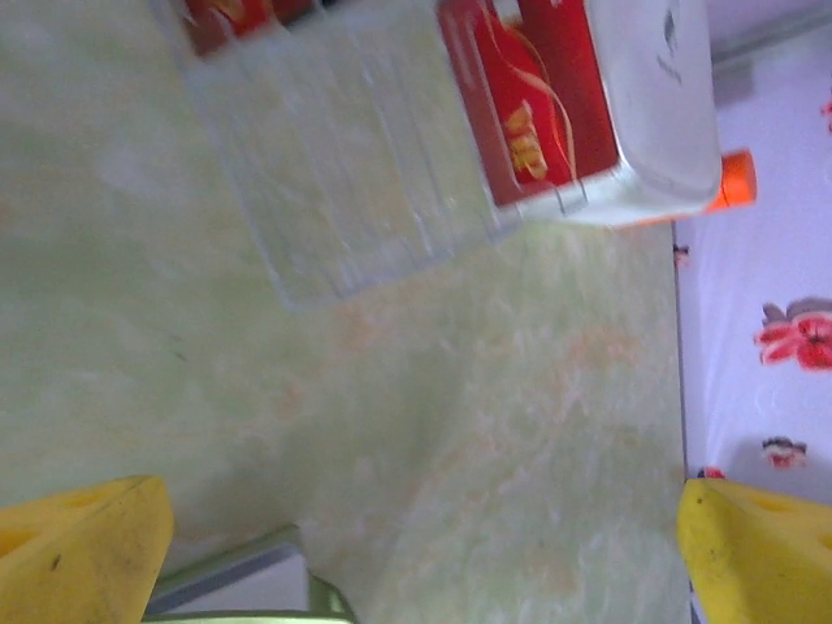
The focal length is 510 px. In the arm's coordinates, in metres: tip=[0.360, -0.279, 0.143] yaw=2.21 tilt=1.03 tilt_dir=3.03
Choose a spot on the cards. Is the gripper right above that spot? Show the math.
Cards: pixel (234, 20)
Where the gripper would land: (152, 432)
Error right in the picture ≈ 0.004 m
Error up in the picture ≈ 0.151 m
Picture right, in the arm's axes = (cos(yaw), sin(yaw)) = (cos(2.21), sin(2.21)) = (-0.597, 0.803)
Picture up, in the arm's axes = (-sin(yaw), cos(yaw)) = (-0.803, -0.597)
Move = error right × picture right + error up × picture up = 0.004 × (-0.597, 0.803) + 0.151 × (-0.803, -0.597) = (-0.124, -0.087) m
Goal = tip + move = (0.360, -0.279) + (-0.124, -0.087) = (0.236, -0.366) m
Length of the move = √((-0.124)² + (-0.087)²) = 0.151 m
Lined up (within 0.02 m)? 0.151 ≥ 0.02, so no
